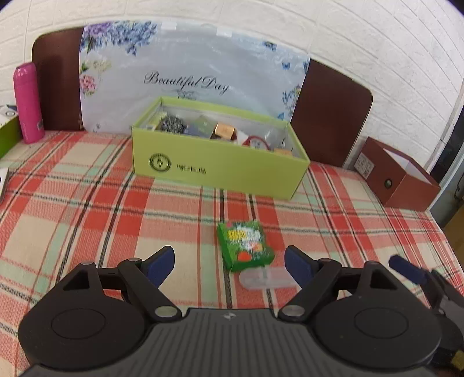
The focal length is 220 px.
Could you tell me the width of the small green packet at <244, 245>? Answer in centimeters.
It measures about 5.9 cm.
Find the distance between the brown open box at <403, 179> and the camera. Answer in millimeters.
Somewhere near 385 mm.
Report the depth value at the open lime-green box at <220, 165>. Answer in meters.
That's 0.324 m.
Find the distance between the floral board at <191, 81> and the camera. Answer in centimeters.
The camera is 38.2 cm from the floral board at <191, 81>.
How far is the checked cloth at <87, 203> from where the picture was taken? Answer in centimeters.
Depth: 26.8 cm.
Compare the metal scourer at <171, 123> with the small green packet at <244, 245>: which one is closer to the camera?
The small green packet is in front.
